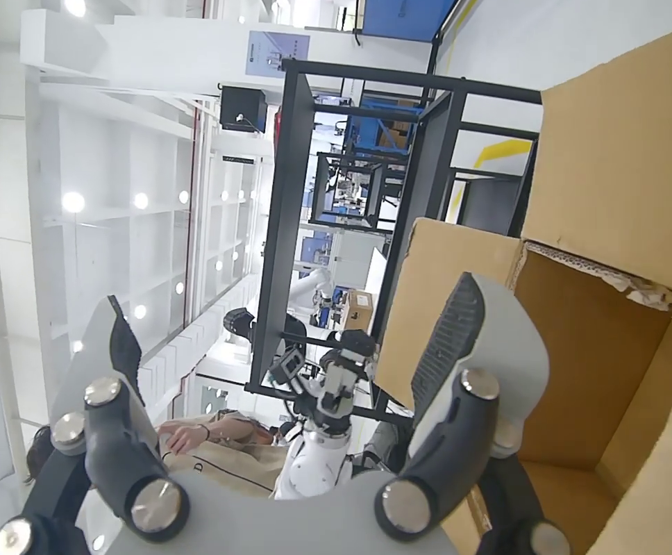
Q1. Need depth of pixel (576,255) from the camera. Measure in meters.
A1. 0.222 meters

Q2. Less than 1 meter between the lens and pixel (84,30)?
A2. no

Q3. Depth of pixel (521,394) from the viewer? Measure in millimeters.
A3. 81 millimeters

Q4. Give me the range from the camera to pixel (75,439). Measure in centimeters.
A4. 7.2 centimeters

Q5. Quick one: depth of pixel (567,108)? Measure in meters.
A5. 0.232 meters

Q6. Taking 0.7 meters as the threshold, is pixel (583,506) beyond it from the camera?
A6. no

